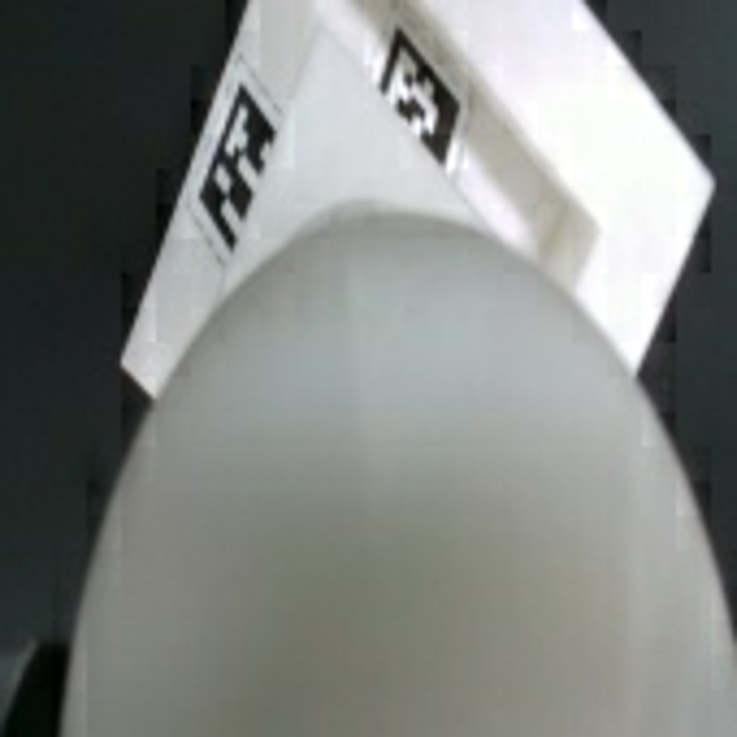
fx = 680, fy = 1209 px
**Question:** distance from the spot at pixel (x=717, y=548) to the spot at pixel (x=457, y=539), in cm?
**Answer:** 17.9

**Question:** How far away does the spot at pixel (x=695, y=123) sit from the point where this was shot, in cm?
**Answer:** 19.3

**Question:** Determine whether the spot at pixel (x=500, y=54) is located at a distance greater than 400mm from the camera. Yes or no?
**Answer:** no

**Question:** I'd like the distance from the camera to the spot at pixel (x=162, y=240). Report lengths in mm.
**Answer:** 184

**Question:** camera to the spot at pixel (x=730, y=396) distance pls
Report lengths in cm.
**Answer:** 20.7

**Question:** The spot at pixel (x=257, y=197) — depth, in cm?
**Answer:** 12.4

